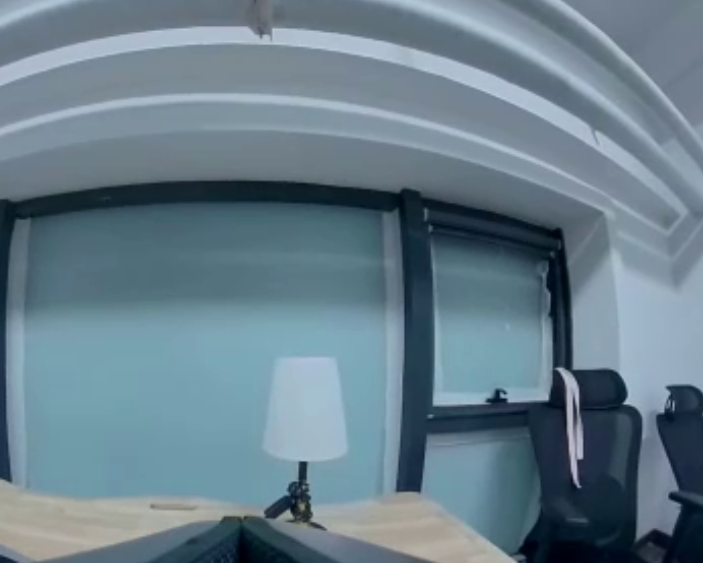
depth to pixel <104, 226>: 930 millimeters
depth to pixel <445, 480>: 1193 millimeters
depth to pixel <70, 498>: 400 millimeters
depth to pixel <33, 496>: 347 millimeters
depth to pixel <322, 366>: 505 millimeters
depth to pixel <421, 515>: 662 millimeters
